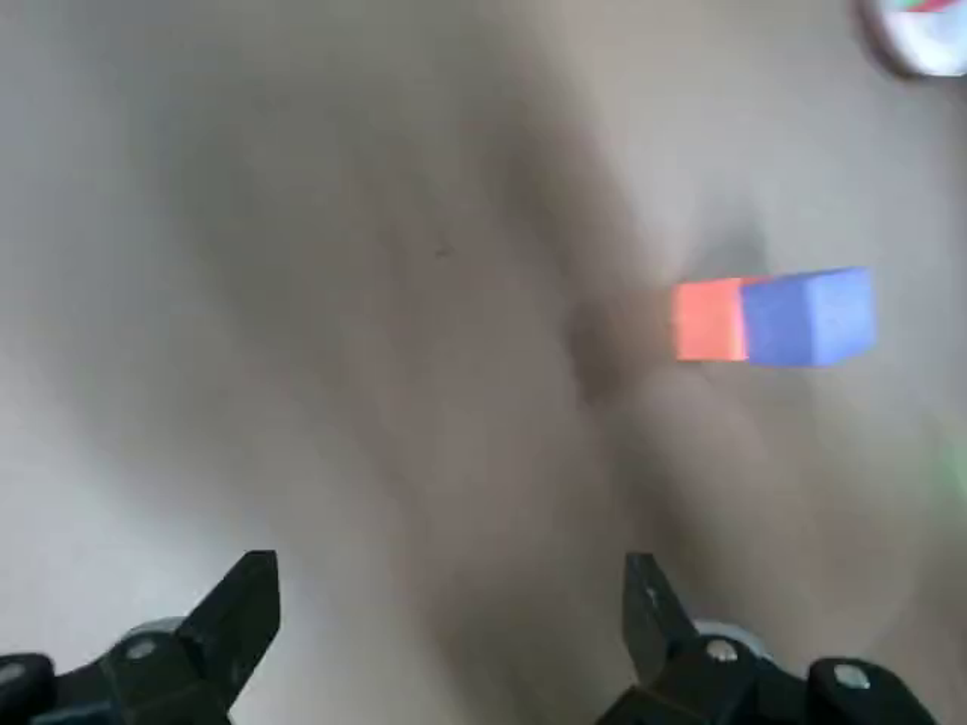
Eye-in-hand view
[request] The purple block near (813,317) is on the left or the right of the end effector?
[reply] Right
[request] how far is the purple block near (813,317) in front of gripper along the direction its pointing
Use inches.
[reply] Approximately 9.5 in
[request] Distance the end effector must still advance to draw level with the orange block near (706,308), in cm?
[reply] Approximately 31.6 cm
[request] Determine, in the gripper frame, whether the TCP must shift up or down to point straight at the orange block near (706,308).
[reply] Up
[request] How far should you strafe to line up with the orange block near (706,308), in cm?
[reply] Right by 17.6 cm
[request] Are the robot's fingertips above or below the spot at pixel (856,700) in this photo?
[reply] Above
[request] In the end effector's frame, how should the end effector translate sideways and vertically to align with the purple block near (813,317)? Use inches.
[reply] Right by 8.7 in / up by 2.2 in
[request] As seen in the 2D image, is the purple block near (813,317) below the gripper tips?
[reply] No
